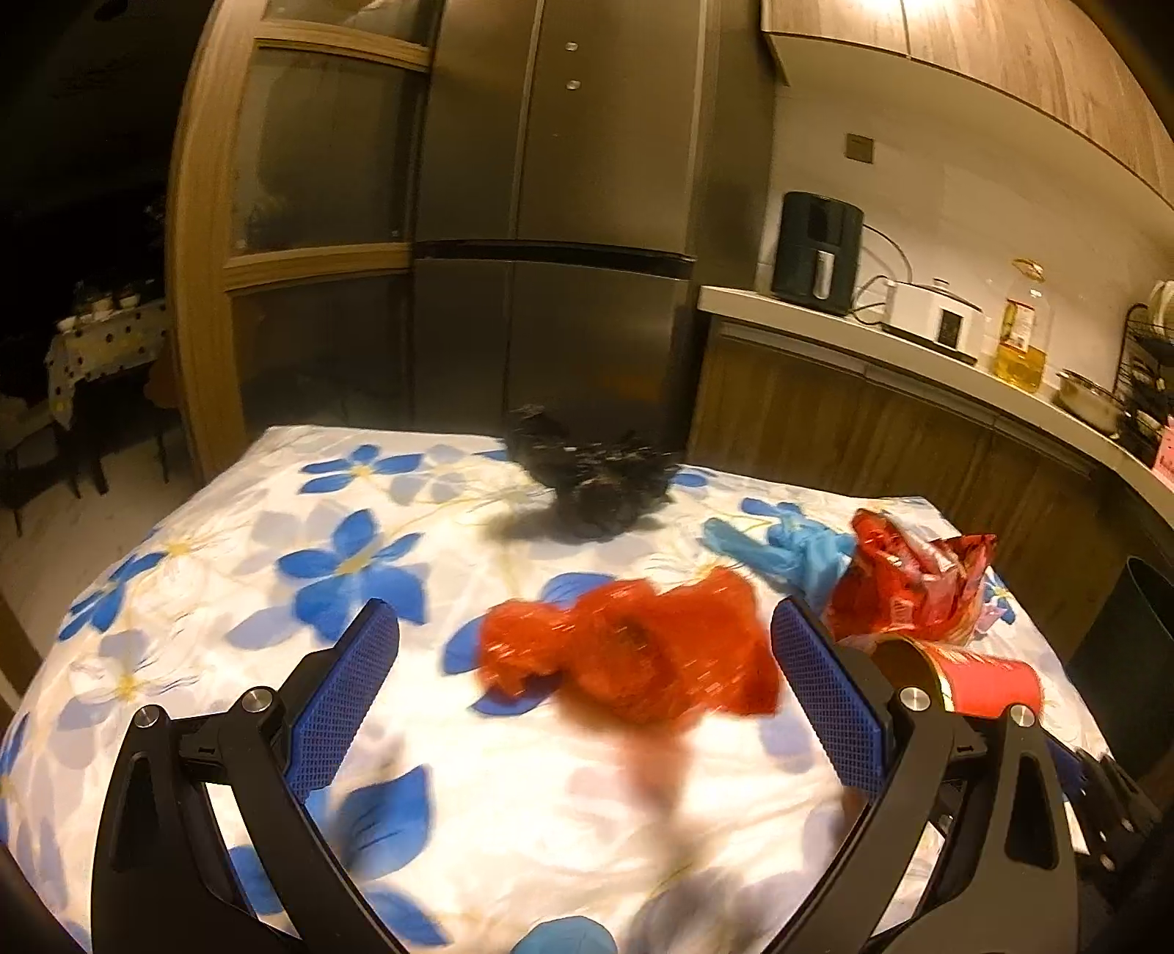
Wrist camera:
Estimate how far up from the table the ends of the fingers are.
Roughly 3.1in
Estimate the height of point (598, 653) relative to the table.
Roughly 1.8in
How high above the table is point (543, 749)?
Roughly 0.0in
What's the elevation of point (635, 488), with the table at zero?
Roughly 1.5in
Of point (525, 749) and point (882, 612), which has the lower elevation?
Point (525, 749)
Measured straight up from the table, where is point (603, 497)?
Roughly 1.4in
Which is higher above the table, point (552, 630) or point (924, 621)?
Point (924, 621)
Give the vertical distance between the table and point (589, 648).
Roughly 1.7in
